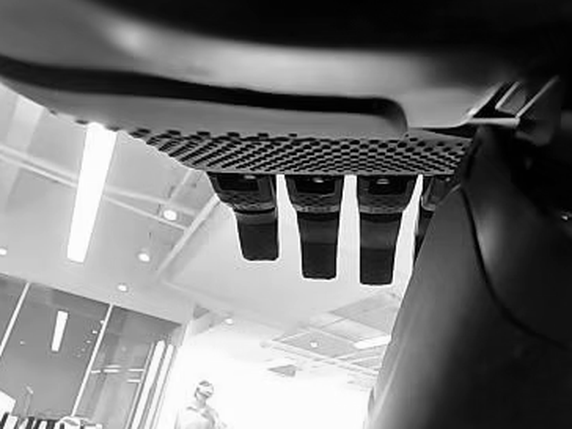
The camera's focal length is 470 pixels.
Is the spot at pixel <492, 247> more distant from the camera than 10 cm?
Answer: No
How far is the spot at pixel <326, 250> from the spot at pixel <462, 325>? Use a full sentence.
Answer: The straight-line distance between the spot at pixel <326, 250> and the spot at pixel <462, 325> is 13.9 cm.
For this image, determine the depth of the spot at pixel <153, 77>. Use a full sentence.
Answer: From the lens, the spot at pixel <153, 77> is about 6.5 cm away.
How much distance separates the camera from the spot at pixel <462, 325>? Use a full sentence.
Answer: In this image, the depth of the spot at pixel <462, 325> is roughly 5.2 cm.
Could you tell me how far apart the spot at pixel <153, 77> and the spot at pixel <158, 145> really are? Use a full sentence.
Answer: The spot at pixel <153, 77> and the spot at pixel <158, 145> are 2.6 cm apart.
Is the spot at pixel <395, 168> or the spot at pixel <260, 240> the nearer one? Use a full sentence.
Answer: In the comparison between the spot at pixel <395, 168> and the spot at pixel <260, 240>, the closer to the camera is the spot at pixel <395, 168>.
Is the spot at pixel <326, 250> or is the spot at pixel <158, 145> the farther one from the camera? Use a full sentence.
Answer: Measured from the camera, the farther of the spot at pixel <326, 250> and the spot at pixel <158, 145> is the spot at pixel <326, 250>.
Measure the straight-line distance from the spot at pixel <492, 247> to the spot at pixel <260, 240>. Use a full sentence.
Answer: A string stretched from the spot at pixel <492, 247> to the spot at pixel <260, 240> would measure 13.2 cm.
